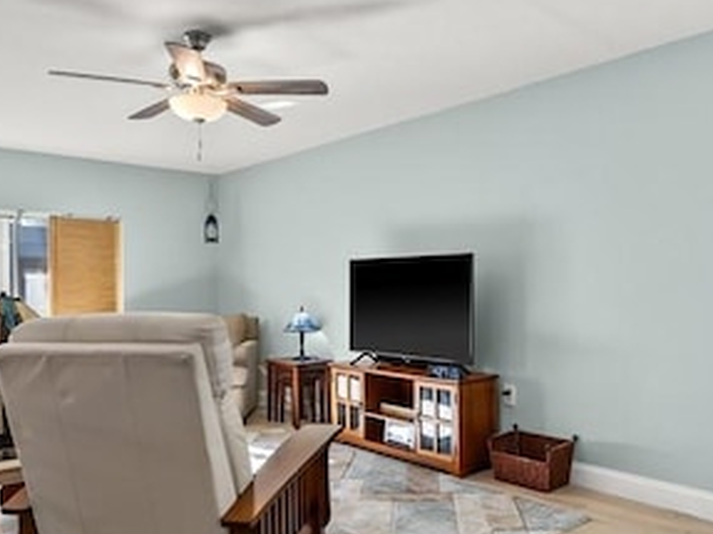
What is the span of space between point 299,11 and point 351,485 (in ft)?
8.62

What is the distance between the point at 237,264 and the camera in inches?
280

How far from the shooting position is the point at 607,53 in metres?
3.65

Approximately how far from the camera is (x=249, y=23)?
3.27 m

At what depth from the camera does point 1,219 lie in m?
6.21

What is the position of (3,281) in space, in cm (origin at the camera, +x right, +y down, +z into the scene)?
(-313, 15, 622)

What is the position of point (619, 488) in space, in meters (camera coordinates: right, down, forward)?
(1.50, 1.26, 3.63)

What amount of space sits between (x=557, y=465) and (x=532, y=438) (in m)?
0.31

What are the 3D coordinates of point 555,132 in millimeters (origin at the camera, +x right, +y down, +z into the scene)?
(1225, -809, 4040)

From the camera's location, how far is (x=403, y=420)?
457 centimetres

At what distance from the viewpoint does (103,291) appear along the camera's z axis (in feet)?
22.1

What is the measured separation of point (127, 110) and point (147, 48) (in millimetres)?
1354

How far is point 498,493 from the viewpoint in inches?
147

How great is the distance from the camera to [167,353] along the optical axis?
171 cm

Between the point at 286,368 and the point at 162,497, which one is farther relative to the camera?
the point at 286,368

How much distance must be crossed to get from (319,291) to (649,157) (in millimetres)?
3204

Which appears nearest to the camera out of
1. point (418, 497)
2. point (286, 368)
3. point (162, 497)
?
point (162, 497)

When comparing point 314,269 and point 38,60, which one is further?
point 314,269

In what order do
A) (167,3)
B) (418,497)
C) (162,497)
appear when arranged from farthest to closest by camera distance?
1. (418,497)
2. (167,3)
3. (162,497)

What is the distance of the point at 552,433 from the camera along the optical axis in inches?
158

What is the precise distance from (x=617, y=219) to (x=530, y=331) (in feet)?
2.96

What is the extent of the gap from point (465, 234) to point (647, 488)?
198 cm

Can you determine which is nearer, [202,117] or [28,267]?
[202,117]
